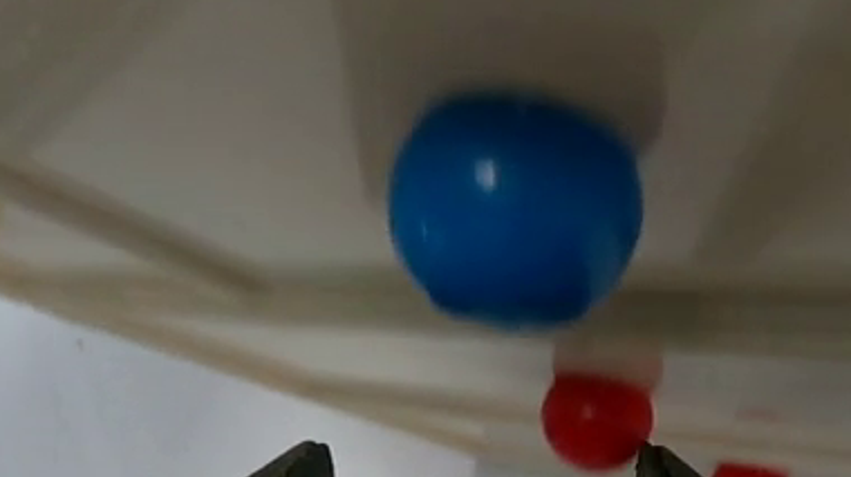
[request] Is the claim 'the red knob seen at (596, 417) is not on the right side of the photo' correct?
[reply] no
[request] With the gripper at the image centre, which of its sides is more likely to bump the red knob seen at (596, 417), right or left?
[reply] right
